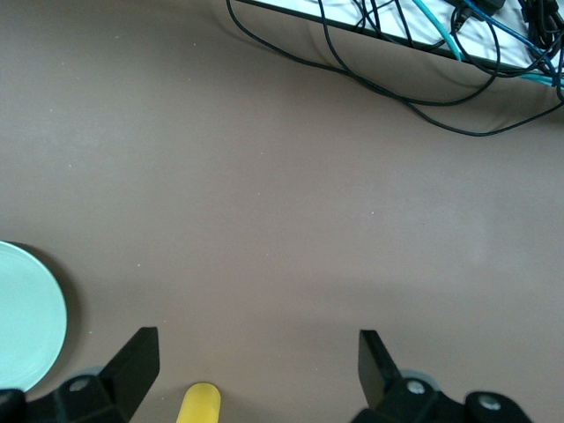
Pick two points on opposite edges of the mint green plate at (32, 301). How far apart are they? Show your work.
True span ≈ 15.2 cm
Edges: (33, 256), (33, 386)
Span in pixels = 386 - 256 = 130 px
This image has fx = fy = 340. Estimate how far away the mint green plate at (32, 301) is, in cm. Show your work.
Depth = focal length × true span / span in pixels = 340 × 15.2 / 130 = 39.8 cm
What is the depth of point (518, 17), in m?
0.498
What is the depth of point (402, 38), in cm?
48.4
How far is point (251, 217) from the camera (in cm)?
45.3
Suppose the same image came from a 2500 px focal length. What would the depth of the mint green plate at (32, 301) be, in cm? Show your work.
Depth = focal length × true span / span in pixels = 2500 × 15.2 / 130 = 292.3 cm
